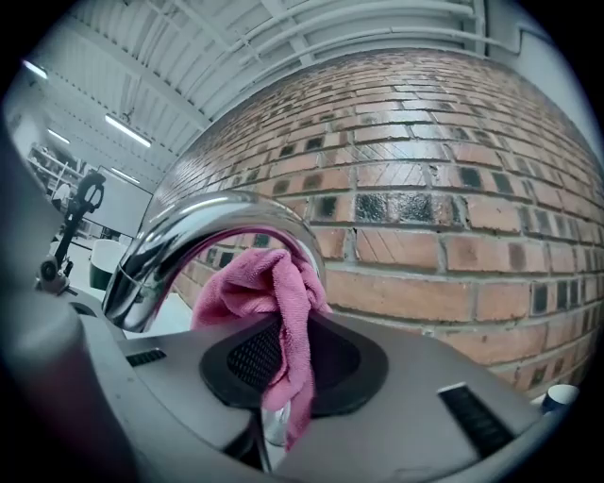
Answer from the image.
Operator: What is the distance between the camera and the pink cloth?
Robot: Around 10.2 cm
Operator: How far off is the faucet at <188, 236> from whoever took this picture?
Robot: Around 4.7 cm
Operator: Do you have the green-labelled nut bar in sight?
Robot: No
